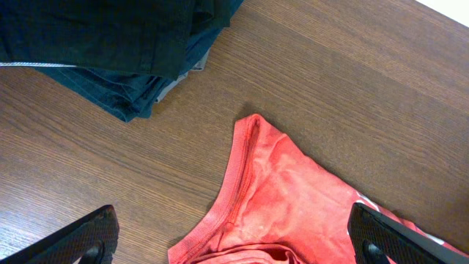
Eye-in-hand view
Q: find the forward offset of the red fabric seen at [274, 222] from the fingertips along the gripper's pointing direction
Report lengths in inches.
A: Along the gripper's pointing direction, the red fabric seen at [274, 222] lies ahead of the fingertips by 5.9 inches.
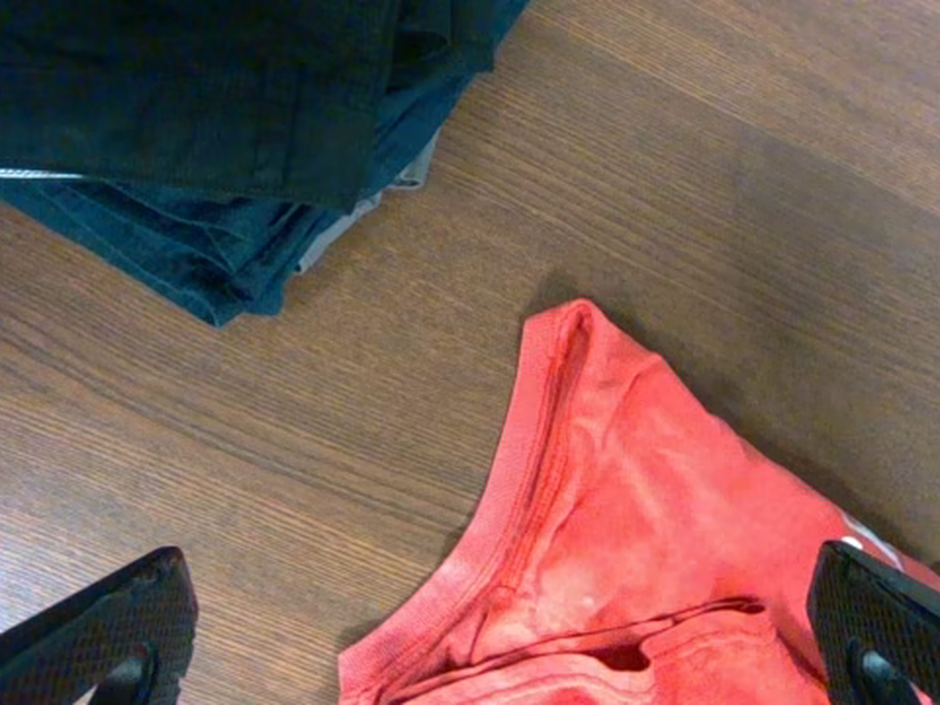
Q: find the forward offset of the red fabric seen at [615, 588] from the fingertips along the gripper's pointing direction
Report lengths in inches.
A: Along the gripper's pointing direction, the red fabric seen at [615, 588] lies ahead of the fingertips by 5.9 inches.
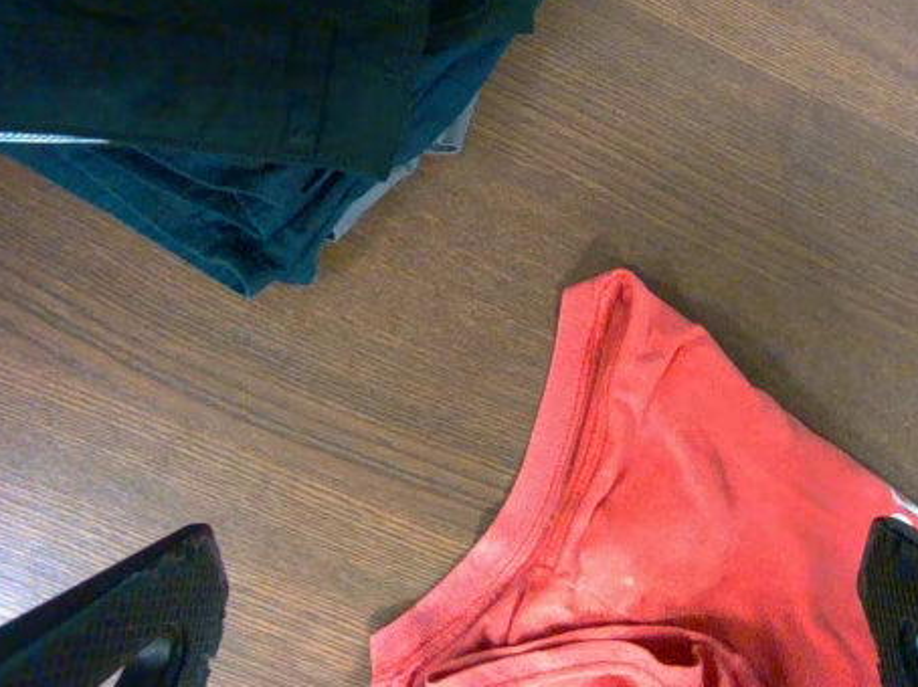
Q: find the forward offset of the red fabric seen at [660, 566] from the fingertips along the gripper's pointing direction
Report lengths in inches.
A: Along the gripper's pointing direction, the red fabric seen at [660, 566] lies ahead of the fingertips by 5.9 inches.
